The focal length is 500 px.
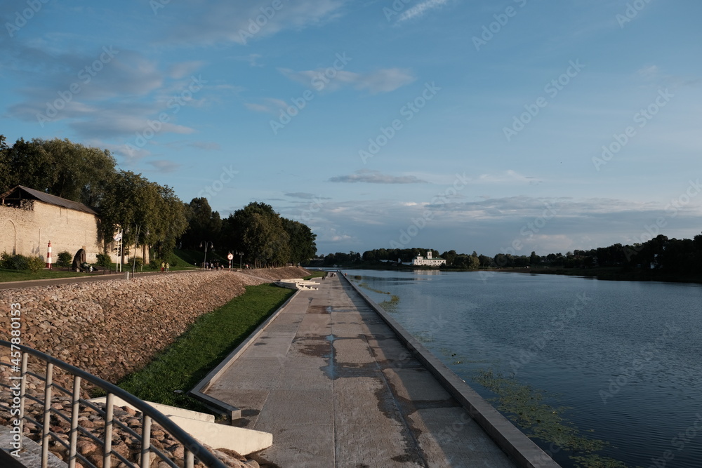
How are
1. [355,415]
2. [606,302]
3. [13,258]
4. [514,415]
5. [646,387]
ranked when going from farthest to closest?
[606,302] → [13,258] → [646,387] → [514,415] → [355,415]

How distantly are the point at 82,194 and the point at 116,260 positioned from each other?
59.3 ft

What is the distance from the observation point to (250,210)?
242 ft

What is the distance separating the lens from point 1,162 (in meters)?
42.7

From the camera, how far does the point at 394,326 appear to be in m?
17.6

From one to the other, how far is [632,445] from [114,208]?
43.3m

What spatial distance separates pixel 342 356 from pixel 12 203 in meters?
31.6

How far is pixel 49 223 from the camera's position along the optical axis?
34094 millimetres

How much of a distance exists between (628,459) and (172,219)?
157 feet

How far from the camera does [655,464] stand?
8547 mm

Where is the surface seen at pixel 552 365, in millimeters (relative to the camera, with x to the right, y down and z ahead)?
(6326, 4151, 15797)

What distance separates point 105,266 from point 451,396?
3303 cm

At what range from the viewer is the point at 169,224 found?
50562mm

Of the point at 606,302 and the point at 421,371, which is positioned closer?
the point at 421,371

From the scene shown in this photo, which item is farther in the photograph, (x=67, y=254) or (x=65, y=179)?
(x=65, y=179)

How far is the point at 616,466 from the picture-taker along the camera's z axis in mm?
8141

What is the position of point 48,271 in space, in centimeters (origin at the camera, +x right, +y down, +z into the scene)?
(-1528, 188, 2539)

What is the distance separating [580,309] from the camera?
34344mm

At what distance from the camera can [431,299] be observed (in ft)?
136

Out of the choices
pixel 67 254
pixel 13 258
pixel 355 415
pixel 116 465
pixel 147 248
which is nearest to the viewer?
pixel 116 465

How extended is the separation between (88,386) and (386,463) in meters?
5.85

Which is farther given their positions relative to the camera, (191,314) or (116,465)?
(191,314)

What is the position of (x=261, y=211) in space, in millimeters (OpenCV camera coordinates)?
(-14112, -3542, 79188)
